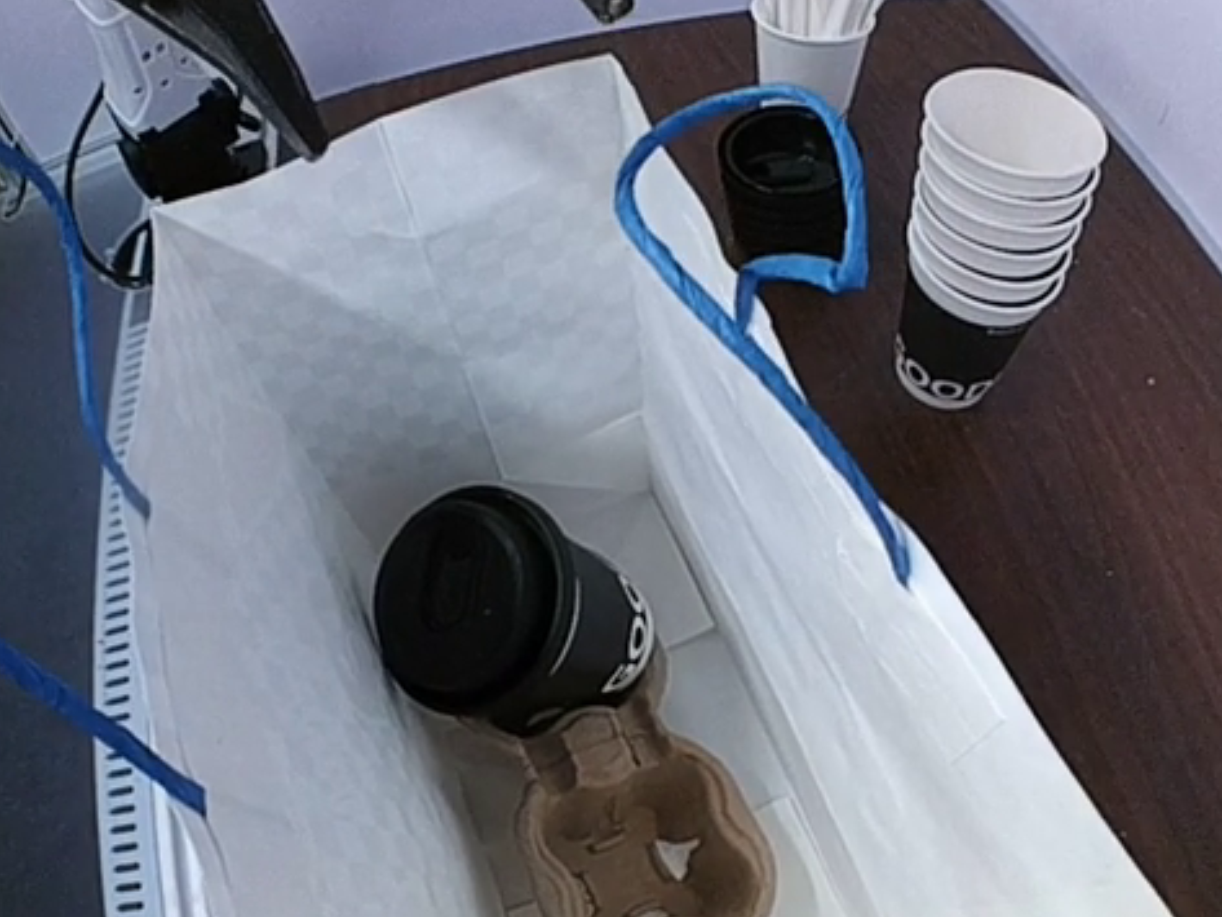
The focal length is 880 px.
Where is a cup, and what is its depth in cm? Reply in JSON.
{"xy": [507, 626], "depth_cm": 30.9}
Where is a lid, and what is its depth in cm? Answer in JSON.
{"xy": [468, 574], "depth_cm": 32.2}
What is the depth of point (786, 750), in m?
0.408
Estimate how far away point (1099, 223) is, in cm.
58.2
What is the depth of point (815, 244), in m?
0.522
